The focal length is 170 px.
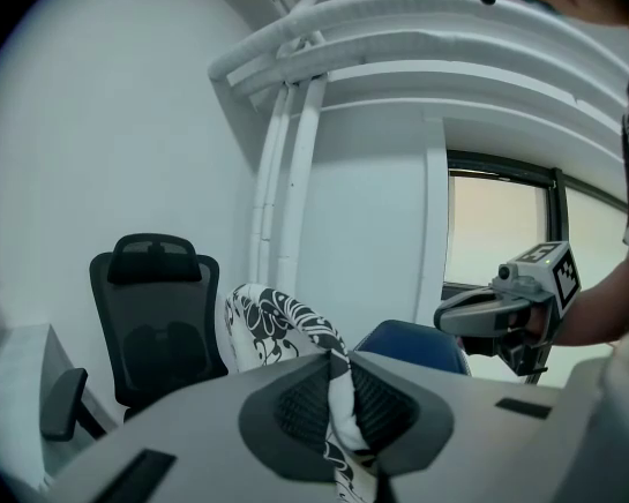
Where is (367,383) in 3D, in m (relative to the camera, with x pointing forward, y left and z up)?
(0.076, -0.027, -0.071)

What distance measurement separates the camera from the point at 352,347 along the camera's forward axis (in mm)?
803

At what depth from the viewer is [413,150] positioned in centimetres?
70.7

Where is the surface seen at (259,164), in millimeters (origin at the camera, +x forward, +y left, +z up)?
(1158, 395, 612)

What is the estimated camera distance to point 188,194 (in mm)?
784

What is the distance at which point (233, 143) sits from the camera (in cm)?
96.0

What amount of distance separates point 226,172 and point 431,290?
4.104 feet

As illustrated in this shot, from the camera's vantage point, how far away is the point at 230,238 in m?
1.03

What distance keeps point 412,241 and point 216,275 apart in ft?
2.96

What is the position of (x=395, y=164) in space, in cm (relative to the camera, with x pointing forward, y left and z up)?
(74.8, -38.0, 43.1)

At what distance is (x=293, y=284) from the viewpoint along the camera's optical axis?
29.15 inches

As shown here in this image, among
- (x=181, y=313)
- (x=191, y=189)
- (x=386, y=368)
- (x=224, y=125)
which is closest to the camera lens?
(x=386, y=368)

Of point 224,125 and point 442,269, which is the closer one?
point 442,269

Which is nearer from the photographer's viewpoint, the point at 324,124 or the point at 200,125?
the point at 200,125

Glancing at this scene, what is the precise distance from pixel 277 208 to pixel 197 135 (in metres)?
0.62

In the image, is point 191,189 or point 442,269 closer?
point 442,269

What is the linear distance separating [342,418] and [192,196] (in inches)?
40.98

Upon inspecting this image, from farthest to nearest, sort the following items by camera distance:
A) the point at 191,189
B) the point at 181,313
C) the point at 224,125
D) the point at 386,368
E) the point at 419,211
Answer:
the point at 224,125
the point at 191,189
the point at 419,211
the point at 181,313
the point at 386,368

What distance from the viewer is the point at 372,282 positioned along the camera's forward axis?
77.7 cm

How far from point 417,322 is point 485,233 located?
75.3 centimetres

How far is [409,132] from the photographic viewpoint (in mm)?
717

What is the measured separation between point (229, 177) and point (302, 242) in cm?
60.4

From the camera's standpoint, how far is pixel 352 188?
2.760 ft
